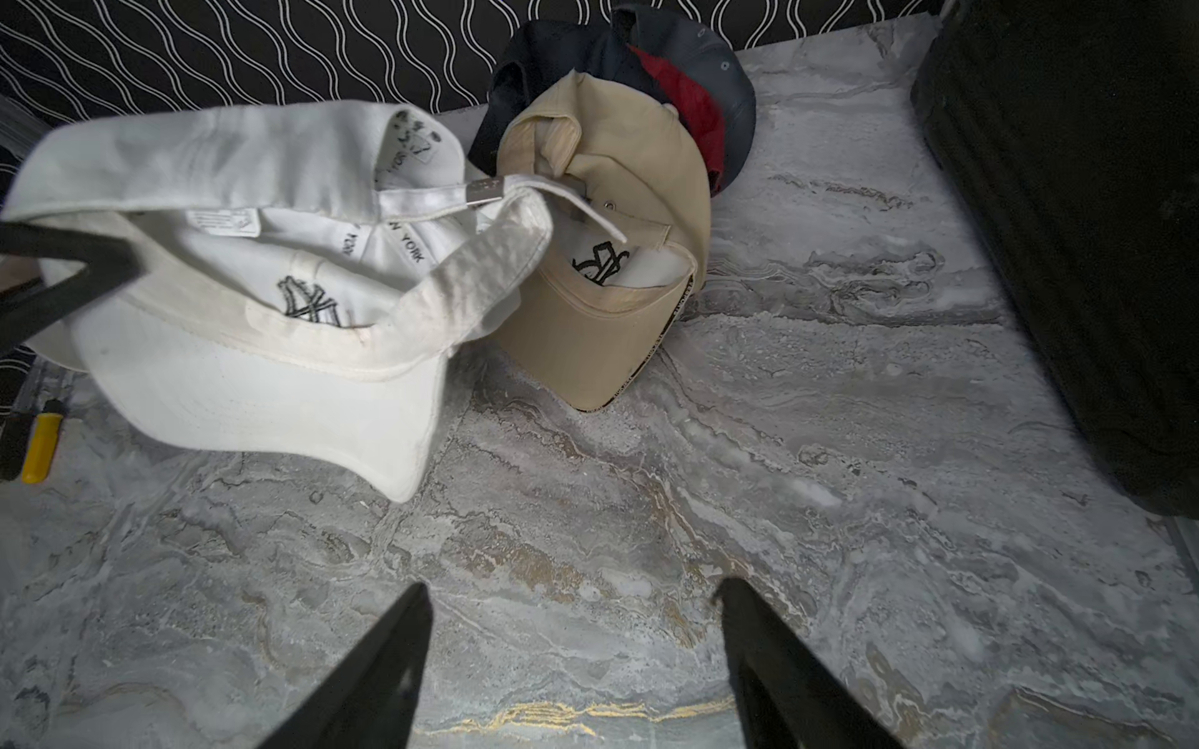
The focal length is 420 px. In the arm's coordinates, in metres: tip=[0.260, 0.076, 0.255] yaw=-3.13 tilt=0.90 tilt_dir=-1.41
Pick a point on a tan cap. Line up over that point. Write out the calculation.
Tan cap: at (603, 337)
Where the gripper would land: (642, 580)
Error right in the picture ≈ -0.021 m
Error up in the picture ≈ 0.169 m
Picture right, in the arm's axes = (cos(yaw), sin(yaw)) = (cos(-3.13), sin(-3.13)) = (-1.000, -0.012)
Picture up, in the arm's axes = (-sin(yaw), cos(yaw)) = (0.012, -1.000)
Move = error right × picture right + error up × picture up = -0.021 × (-1.000, -0.012) + 0.169 × (0.012, -1.000) = (0.023, -0.169) m
Goal = tip + move = (0.260, 0.076) + (0.023, -0.169) = (0.283, -0.093) m
Length of the move = √(0.023² + (-0.169)²) = 0.171 m
Lined up before the move (within 0.02 m)? 0.171 ≥ 0.02, so no
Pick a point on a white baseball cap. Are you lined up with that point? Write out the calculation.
White baseball cap: at (260, 382)
Where the gripper would land: (642, 580)
Error right in the picture ≈ -0.212 m
Error up in the picture ≈ 0.098 m
Picture right, in the arm's axes = (cos(yaw), sin(yaw)) = (cos(-3.13), sin(-3.13)) = (-1.000, -0.012)
Picture up, in the arm's axes = (-sin(yaw), cos(yaw)) = (0.012, -1.000)
Move = error right × picture right + error up × picture up = -0.212 × (-1.000, -0.012) + 0.098 × (0.012, -1.000) = (0.213, -0.095) m
Goal = tip + move = (0.260, 0.076) + (0.213, -0.095) = (0.473, -0.019) m
Length of the move = √(0.213² + (-0.095)²) = 0.233 m
Lined up (within 0.02 m)? 0.233 ≥ 0.02, so no
